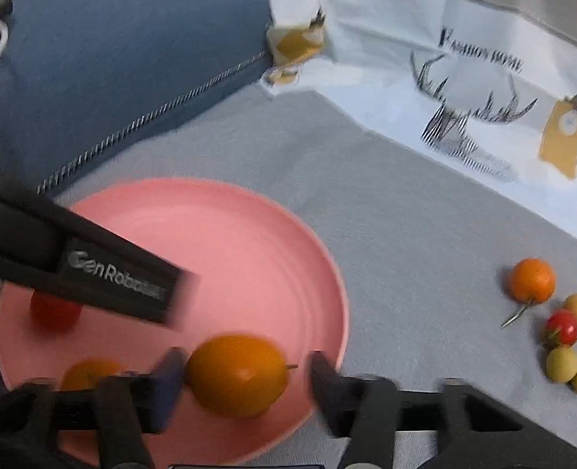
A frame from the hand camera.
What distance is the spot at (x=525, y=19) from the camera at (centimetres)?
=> 39.9
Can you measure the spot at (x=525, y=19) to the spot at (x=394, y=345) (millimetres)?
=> 466
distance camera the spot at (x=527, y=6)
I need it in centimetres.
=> 39.0
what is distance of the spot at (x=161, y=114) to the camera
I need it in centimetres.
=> 33.8
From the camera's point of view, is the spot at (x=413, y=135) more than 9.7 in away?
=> Yes.
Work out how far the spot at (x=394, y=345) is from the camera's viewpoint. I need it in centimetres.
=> 23.2
